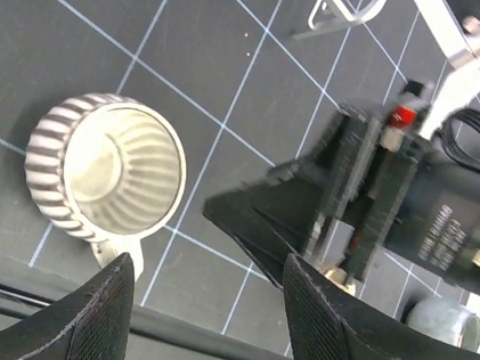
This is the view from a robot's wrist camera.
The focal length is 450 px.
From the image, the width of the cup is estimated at ten centimetres.
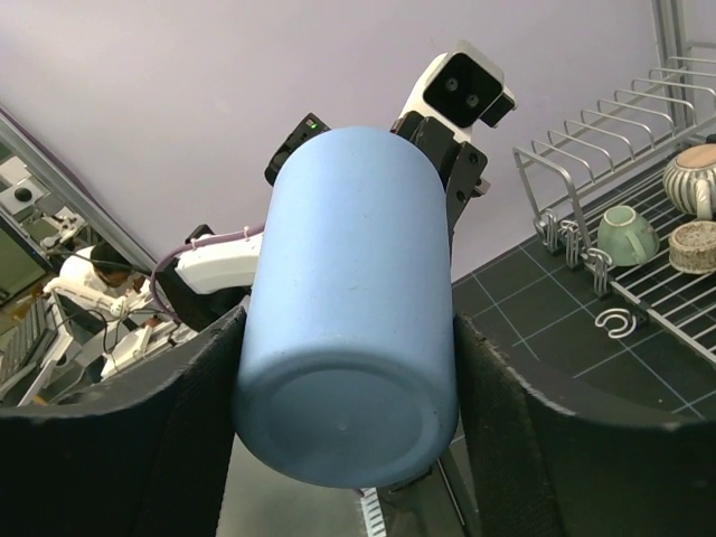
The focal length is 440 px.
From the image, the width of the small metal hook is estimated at five centimetres.
